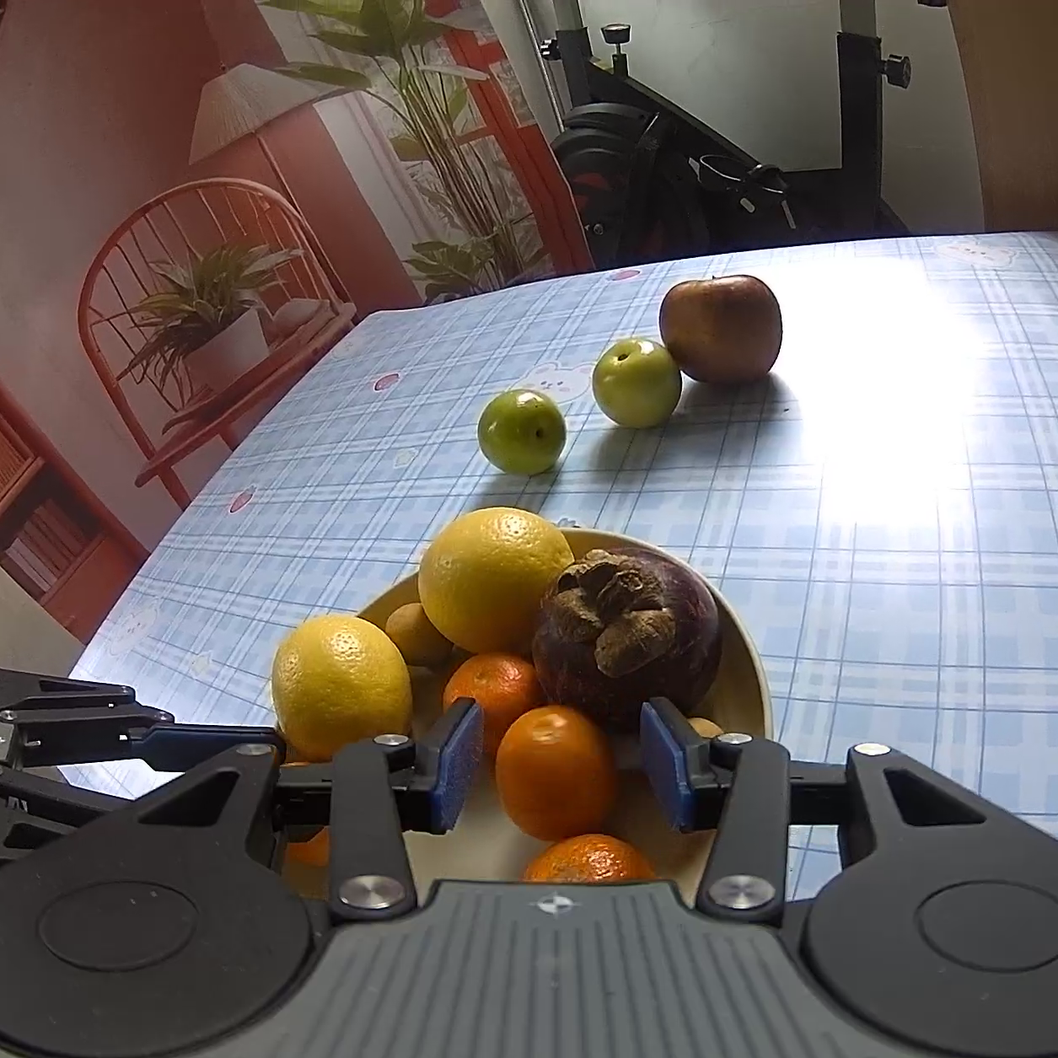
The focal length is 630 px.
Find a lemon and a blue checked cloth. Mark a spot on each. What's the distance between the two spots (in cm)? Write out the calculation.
Lemon: pixel (486, 572), depth ~ 22.3 cm
Blue checked cloth: pixel (964, 523), depth ~ 21.1 cm
Gap in the image plane ~ 18.7 cm
Depth gap = 22.3 - 21.1 = 1.2 cm
Total distance = sqrt(gap in the image plane**2 + depth gap**2) = sqrt(18.7**2 + 1.2**2) = 18.7 cm
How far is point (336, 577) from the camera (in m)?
0.352
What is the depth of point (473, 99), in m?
0.931
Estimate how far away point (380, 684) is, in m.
0.222
